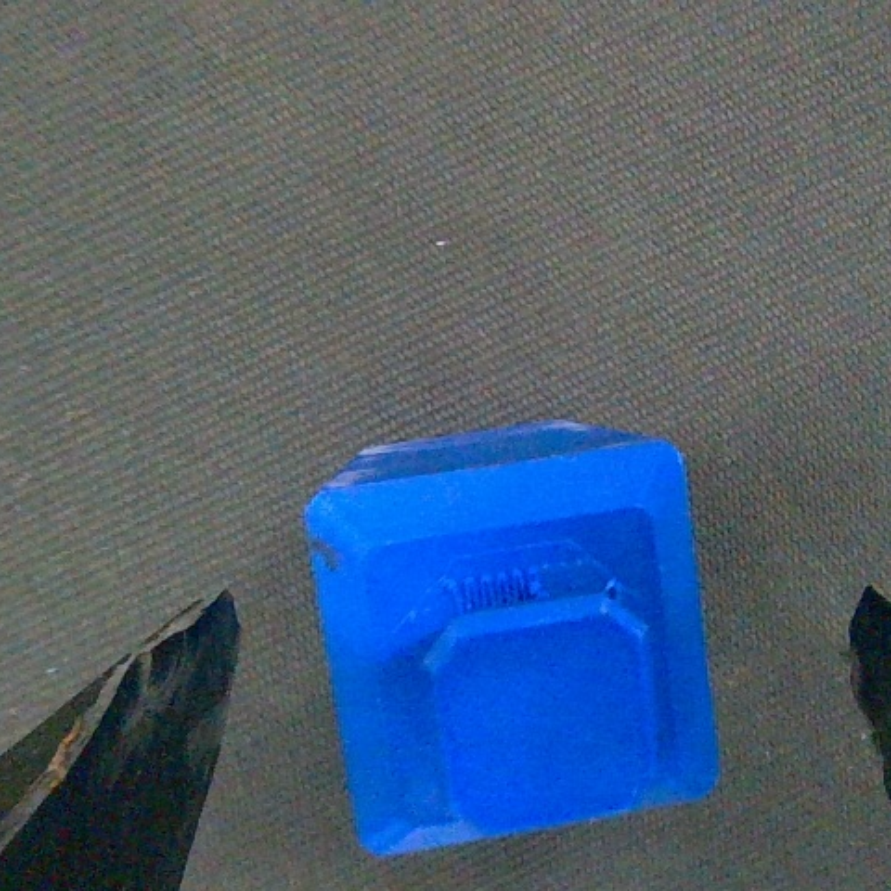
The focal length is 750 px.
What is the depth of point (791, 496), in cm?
16.8
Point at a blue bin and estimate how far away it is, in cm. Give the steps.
Pixel: (507, 583)
Opposite edges: (330, 660), (698, 599)
Apparent size = √((698 - 330)² + (660 - 599)²) = 373 px
Physical size ≈ 4.3 cm
Distance from the camera = focal length · physical size / apparent size = 750 · 4.3 / 373 = 8.6 cm
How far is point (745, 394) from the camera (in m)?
0.166
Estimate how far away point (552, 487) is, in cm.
8.5
